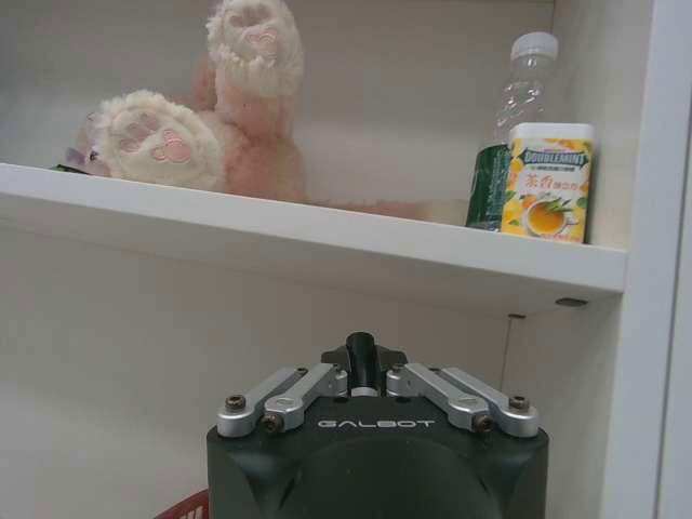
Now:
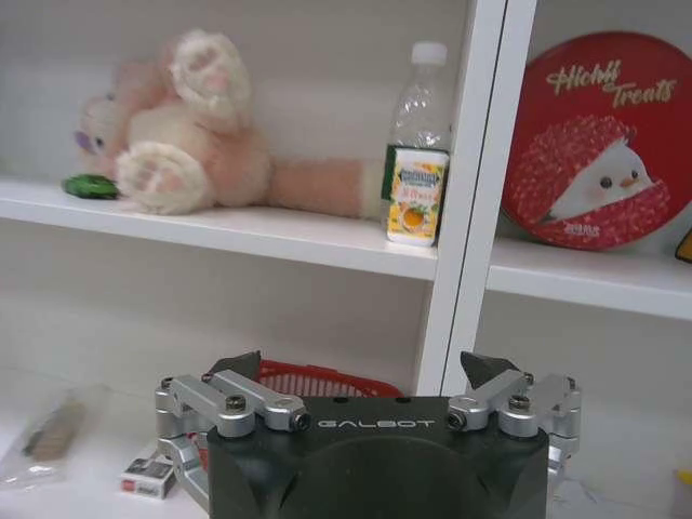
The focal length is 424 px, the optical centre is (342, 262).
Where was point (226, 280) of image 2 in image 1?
[216, 361]
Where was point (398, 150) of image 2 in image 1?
[517, 126]
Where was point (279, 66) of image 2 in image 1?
[325, 107]
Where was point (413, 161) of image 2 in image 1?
[543, 137]
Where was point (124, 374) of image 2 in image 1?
[35, 499]
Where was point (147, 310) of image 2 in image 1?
[97, 398]
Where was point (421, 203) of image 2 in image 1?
[559, 196]
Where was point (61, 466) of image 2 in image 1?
out of view
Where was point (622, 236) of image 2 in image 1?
out of view
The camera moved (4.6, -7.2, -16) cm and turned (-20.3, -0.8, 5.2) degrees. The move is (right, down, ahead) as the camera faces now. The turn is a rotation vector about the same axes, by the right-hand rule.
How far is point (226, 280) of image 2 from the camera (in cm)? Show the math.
Match in image 1: (216, 361)
Lens distortion: small
Without the rotation = (216, 361) rotated by (20.3, 0.8, -5.2) degrees = (228, 219)
Disparity in y = 219 − 280 = -61 px
Pixels from centre = 219 − 262 = -43 px
Depth = (focal length × move down − pixels from centre × move ahead) ÷ disparity = (424 × (-7.2) − (-43) × (-16)) ÷ (-61) = (-3052.8 − 688) ÷ (-61) = -3740.8 ÷ (-61) = 61.3 cm
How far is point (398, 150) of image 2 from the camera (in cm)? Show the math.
Match in image 1: (517, 126)
Lens distortion: small
Without the rotation = (517, 126) rotated by (20.3, 0.8, -5.2) degrees = (540, -93)
Disparity in y = -93 − 150 = -243 px
Pixels from centre = -93 − 262 = -355 px
Depth = (focal length × move down − pixels from centre × move ahead) ÷ disparity = (424 × (-7.2) − (-355) × (-16)) ÷ (-243) = (-3052.8 − 5680) ÷ (-243) = -8732.8 ÷ (-243) = 35.9 cm
